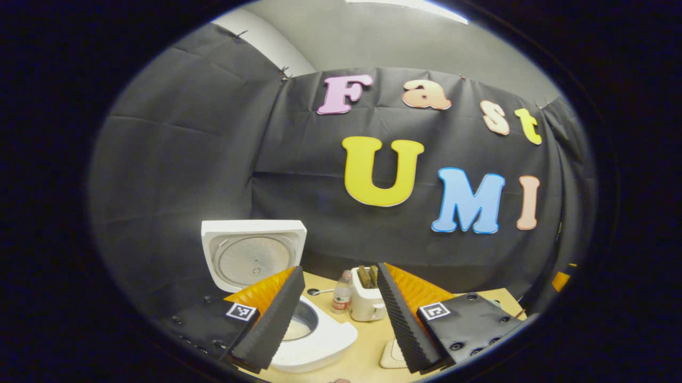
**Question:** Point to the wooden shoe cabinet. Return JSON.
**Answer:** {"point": null}

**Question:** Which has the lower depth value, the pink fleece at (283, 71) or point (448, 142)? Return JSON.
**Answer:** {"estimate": null}

